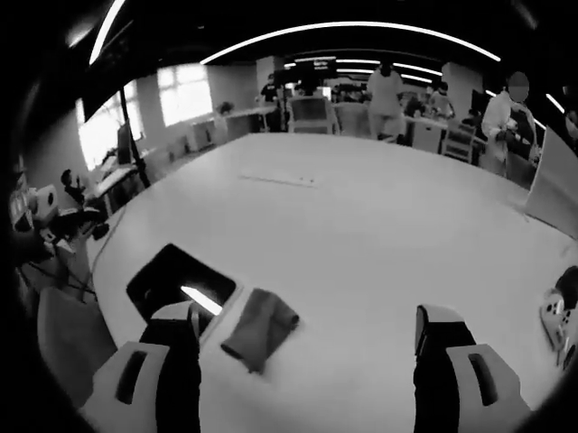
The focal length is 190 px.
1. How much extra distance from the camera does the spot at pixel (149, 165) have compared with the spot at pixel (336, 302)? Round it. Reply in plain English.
Depth difference is 3.02m.
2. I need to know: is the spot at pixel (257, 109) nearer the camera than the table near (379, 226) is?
no
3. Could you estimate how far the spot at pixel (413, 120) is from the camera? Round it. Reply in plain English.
Maybe 2.05m.
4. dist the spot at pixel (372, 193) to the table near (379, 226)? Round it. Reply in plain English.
I get 0.13m.
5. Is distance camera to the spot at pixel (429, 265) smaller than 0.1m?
no
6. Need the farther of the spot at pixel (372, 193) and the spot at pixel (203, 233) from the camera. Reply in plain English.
The spot at pixel (372, 193) is the more distant one.
